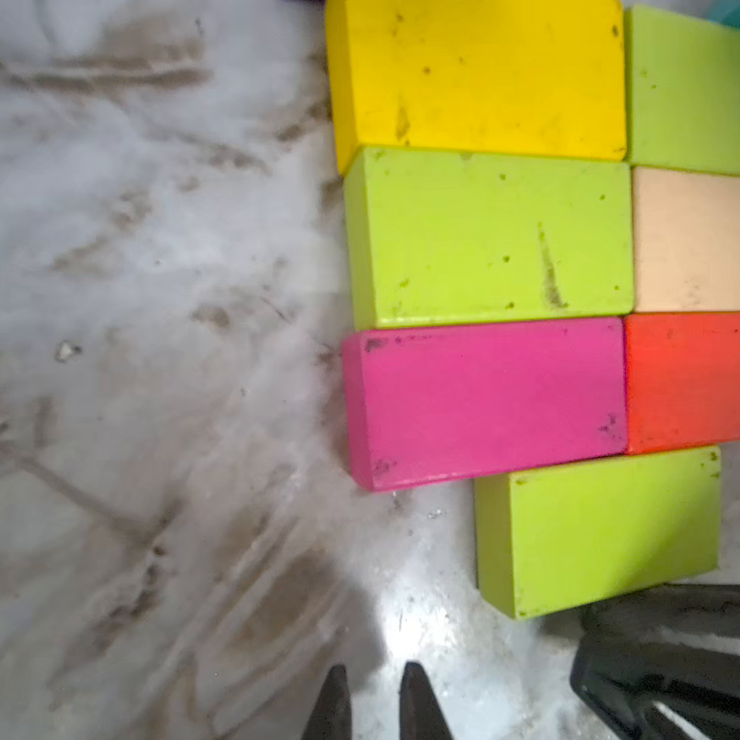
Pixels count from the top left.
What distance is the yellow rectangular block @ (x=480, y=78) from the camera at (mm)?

86 mm from the camera.

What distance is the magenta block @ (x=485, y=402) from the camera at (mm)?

91 mm from the camera.

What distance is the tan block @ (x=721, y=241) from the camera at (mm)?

108 mm from the camera.

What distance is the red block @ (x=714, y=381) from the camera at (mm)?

110 mm from the camera.

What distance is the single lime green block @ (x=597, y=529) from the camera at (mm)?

102 mm from the camera.

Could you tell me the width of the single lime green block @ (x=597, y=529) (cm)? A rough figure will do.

Probably around 3 cm.

